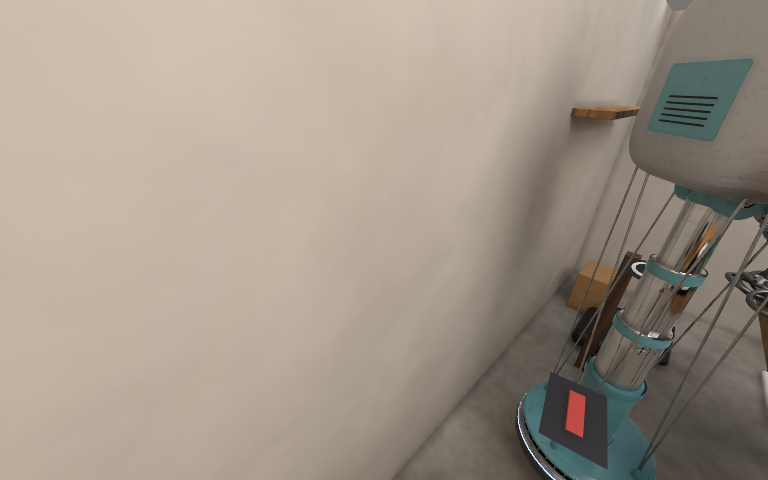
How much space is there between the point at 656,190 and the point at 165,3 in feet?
9.337

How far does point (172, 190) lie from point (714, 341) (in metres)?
3.046

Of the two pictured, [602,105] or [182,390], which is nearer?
[182,390]

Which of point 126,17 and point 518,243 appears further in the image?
point 518,243

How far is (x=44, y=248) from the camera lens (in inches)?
11.44

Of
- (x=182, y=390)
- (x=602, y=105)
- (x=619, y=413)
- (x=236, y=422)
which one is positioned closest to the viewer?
(x=182, y=390)

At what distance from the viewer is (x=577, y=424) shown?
0.633 m

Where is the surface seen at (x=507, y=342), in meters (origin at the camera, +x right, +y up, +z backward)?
(0.763, -0.633, -1.876)

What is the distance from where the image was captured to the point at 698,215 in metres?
0.758

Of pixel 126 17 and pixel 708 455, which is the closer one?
pixel 126 17

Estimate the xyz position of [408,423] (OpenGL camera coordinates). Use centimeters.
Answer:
(9.3, -69.7, -115.4)

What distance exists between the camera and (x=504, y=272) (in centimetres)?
133.4

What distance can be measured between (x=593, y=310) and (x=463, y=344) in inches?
53.01

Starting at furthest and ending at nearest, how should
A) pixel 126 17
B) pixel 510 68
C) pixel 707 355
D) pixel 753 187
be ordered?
1. pixel 707 355
2. pixel 510 68
3. pixel 753 187
4. pixel 126 17

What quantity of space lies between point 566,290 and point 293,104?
2.678 meters

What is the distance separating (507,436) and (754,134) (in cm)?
140.6

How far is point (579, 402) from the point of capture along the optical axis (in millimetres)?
678

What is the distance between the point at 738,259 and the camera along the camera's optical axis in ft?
6.466

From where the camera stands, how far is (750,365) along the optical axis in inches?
72.76

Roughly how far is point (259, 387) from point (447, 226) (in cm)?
57.4

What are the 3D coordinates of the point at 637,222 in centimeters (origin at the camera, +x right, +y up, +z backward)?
(191.0, 13.2, -228.8)

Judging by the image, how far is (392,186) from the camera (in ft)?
2.009

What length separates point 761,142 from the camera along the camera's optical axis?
21.54 inches
